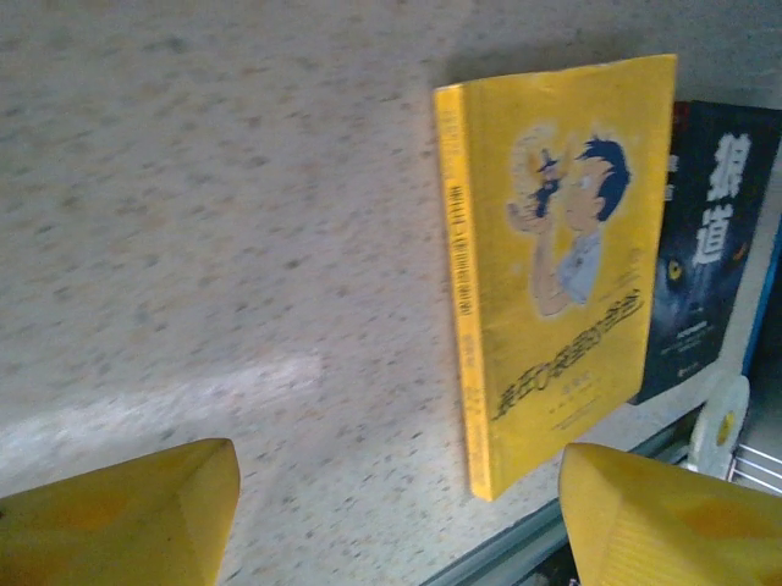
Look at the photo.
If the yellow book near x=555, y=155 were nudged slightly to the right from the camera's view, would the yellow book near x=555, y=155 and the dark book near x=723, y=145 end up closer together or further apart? closer together
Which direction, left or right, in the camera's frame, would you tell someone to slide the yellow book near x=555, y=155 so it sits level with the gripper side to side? left
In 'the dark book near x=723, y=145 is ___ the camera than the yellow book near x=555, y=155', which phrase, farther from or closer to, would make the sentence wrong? closer to
